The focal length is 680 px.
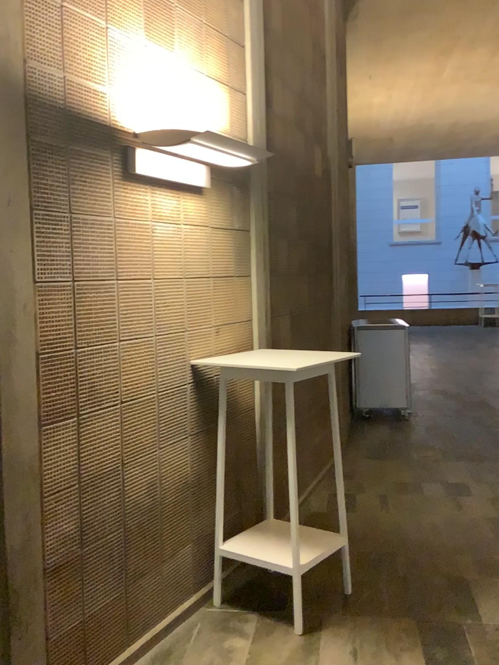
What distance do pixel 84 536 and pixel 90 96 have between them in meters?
1.69

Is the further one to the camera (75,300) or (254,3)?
(254,3)

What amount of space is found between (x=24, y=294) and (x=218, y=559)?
6.04 ft

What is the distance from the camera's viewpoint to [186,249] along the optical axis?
3239 mm

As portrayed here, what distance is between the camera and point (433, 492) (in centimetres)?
483

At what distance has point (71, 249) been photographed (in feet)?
8.22

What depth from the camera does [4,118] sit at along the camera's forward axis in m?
2.16

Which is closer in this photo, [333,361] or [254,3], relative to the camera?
[333,361]

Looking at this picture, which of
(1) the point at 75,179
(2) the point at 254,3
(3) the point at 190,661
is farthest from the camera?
(2) the point at 254,3

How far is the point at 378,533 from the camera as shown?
4.10 meters

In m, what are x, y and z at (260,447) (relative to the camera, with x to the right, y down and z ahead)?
(0.06, 0.62, 3.68)

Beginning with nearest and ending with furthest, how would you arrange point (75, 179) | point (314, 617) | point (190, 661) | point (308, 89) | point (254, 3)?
point (75, 179) → point (190, 661) → point (314, 617) → point (254, 3) → point (308, 89)

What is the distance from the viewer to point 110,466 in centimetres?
273

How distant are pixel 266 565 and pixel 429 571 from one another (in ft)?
3.56

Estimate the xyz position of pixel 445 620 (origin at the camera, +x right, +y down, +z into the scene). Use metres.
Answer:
(0.88, 1.29, 3.12)

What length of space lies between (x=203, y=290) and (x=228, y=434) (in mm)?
810

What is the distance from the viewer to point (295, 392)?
322cm

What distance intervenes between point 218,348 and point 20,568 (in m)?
1.56

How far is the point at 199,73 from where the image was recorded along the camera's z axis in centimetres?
331

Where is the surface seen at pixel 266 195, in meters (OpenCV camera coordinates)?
(0.11, -0.87, 4.23)

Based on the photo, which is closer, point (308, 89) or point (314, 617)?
point (314, 617)

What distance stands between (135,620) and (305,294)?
94.4 inches

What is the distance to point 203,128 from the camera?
3364mm
